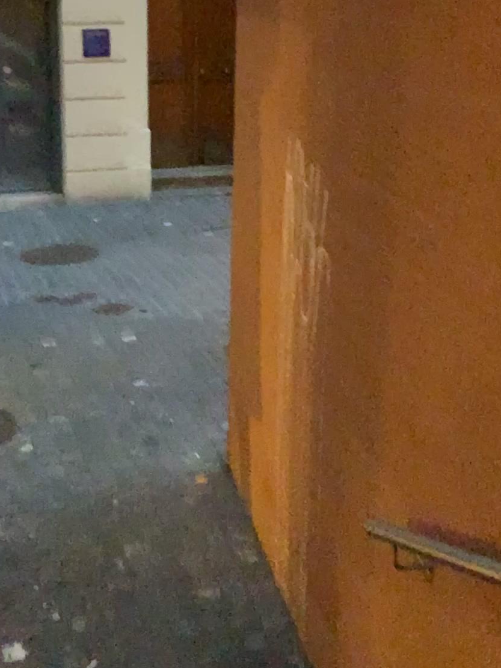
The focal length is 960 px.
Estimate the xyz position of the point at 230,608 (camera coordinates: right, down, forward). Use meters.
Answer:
(-0.07, 0.97, 3.53)

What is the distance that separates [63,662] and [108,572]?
0.50 metres

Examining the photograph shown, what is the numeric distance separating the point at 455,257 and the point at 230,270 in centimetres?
213

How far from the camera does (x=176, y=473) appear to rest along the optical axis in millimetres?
4427

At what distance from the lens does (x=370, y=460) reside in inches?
100.0

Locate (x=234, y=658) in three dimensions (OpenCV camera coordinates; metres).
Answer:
(-0.05, 1.05, 3.29)

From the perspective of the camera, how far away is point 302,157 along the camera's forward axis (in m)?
2.95

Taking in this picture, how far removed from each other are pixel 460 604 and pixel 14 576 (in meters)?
2.09

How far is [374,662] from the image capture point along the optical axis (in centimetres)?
262

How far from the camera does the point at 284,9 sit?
3.09m

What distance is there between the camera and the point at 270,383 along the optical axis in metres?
3.54

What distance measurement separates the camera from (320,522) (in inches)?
120

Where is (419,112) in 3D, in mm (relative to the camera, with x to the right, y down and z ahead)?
(371, -483, 2080)

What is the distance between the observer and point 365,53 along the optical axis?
2363 mm

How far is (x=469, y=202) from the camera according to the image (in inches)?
74.4
